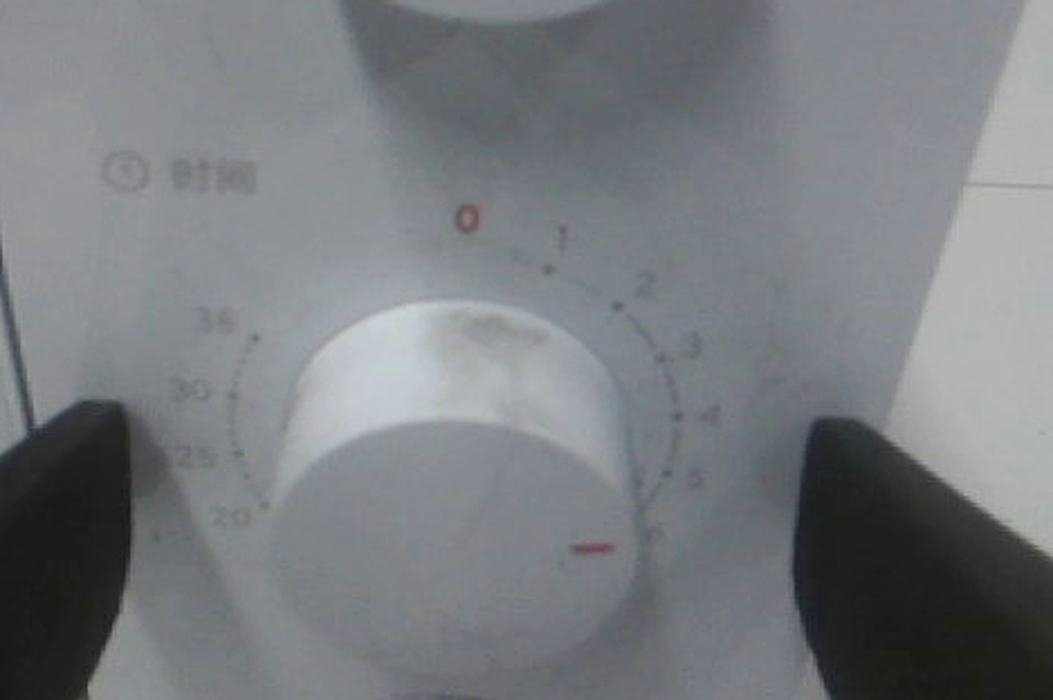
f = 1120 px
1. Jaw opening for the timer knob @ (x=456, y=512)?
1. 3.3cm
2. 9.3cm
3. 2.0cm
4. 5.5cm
1
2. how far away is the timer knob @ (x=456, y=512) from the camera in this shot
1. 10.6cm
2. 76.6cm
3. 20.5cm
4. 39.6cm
1
